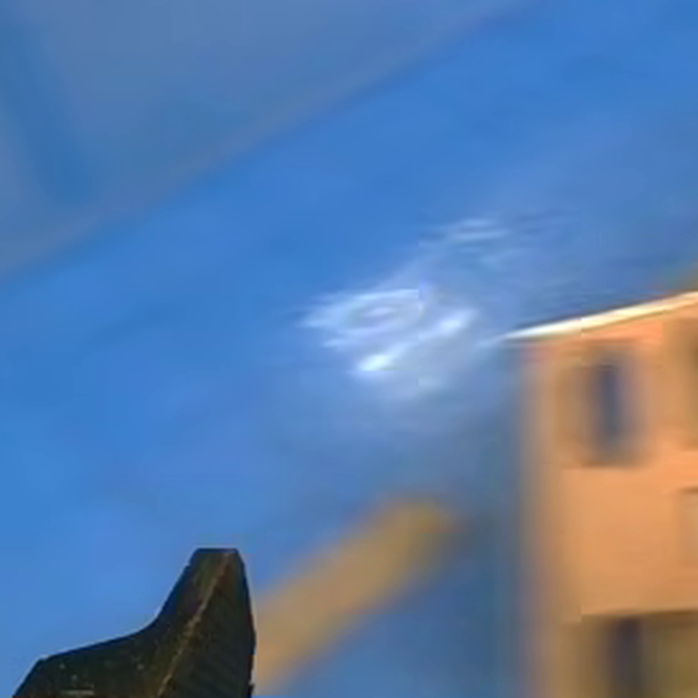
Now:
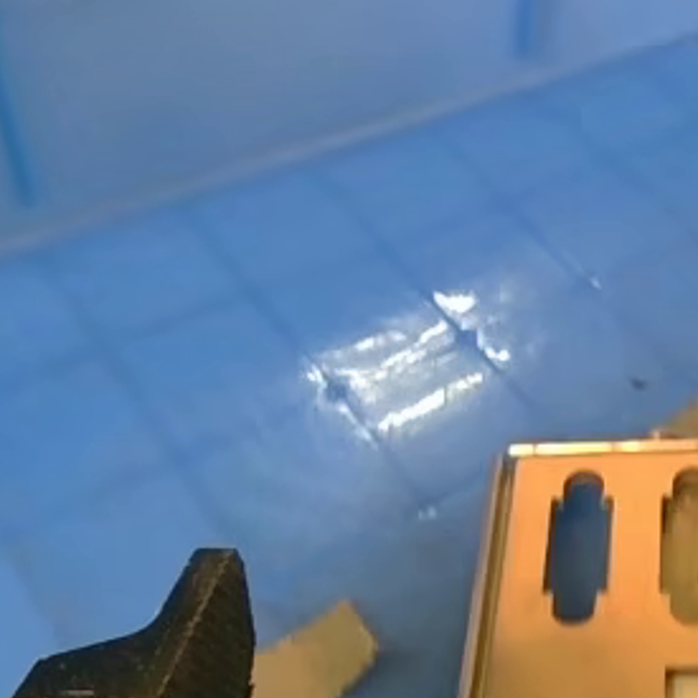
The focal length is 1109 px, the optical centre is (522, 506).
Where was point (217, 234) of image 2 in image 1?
[242, 202]
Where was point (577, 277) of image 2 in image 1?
[581, 183]
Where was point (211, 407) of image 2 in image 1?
[265, 357]
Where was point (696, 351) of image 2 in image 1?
out of view
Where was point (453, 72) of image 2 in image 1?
[434, 11]
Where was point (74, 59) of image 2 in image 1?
[87, 59]
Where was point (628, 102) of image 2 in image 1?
[605, 11]
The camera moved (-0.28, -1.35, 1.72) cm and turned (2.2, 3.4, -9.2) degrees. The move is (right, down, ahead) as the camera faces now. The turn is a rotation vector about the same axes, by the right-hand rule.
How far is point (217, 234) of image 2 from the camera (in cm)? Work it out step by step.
Same point in image 1: (242, 202)
Lens distortion: small
With the camera's turn undone = (242, 202) rotated by (-2.2, -3.4, 9.2) degrees = (224, 197)
Parallax in y = 197 - 234 = -37 px
Pixels from centre = 197 - 506 = -309 px
Depth = (focal length * move down - pixels from centre * move ahead) / parallax = (1109 * (-1.35) - (-309) * 1.72) / (-37) = (-1497.15 - (-531.48)) / (-37) = -965.67 / (-37) = 26.1 cm
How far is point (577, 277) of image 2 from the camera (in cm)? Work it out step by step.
Same point in image 1: (581, 183)
Lens distortion: small
With the camera's turn undone = (581, 183) rotated by (-2.2, -3.4, 9.2) degrees = (562, 237)
Parallax in y = 237 - 277 = -40 px
Pixels from centre = 237 - 506 = -269 px
Depth = (focal length * move down - pixels from centre * move ahead) / parallax = (1109 * (-1.35) - (-269) * 1.72) / (-40) = (-1497.15 - (-462.68)) / (-40) = -1034.47 / (-40) = 25.9 cm
